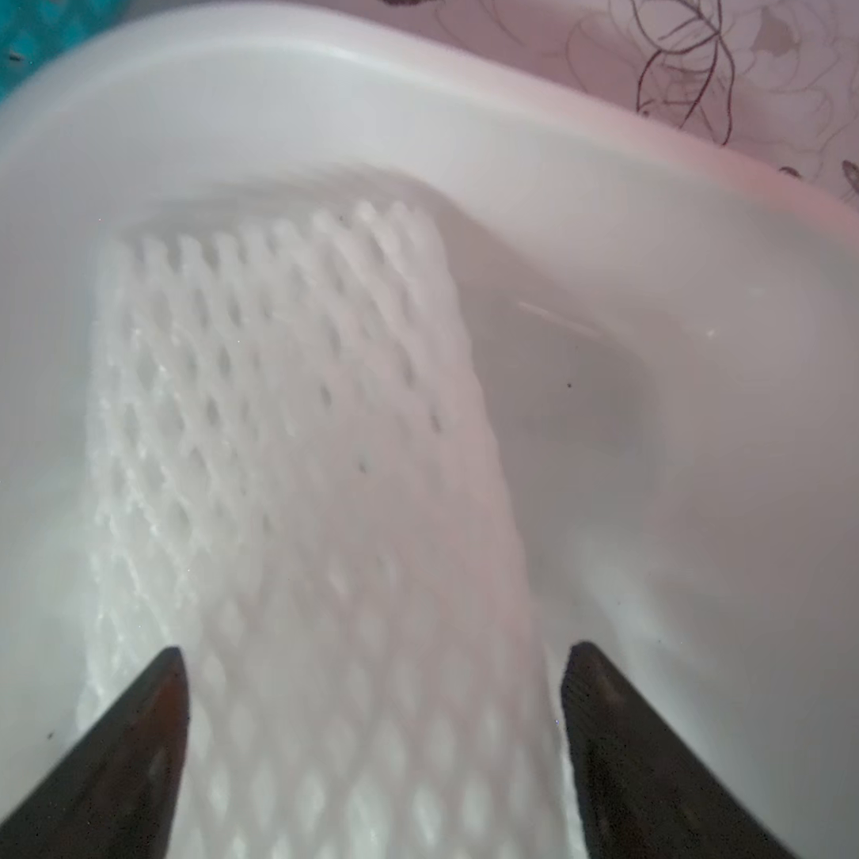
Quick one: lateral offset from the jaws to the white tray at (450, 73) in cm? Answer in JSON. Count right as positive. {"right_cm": 1}
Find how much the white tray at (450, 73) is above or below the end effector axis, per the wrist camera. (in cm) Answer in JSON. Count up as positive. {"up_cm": 9}
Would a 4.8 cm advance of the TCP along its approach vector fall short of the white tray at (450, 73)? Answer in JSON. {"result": false}
